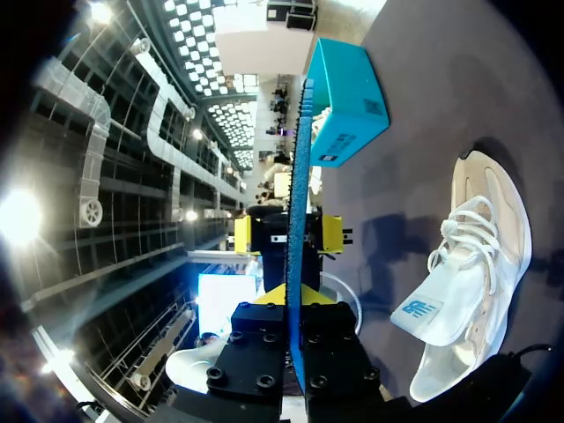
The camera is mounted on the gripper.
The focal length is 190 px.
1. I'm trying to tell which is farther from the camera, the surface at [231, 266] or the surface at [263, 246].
The surface at [231, 266].
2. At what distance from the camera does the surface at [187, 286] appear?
Approx. 22.7 feet.
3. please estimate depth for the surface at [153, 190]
Approx. 16.8 feet.
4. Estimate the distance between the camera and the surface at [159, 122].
Approx. 15.0 feet.
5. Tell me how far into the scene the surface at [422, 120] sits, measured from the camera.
Approx. 0.8 feet.
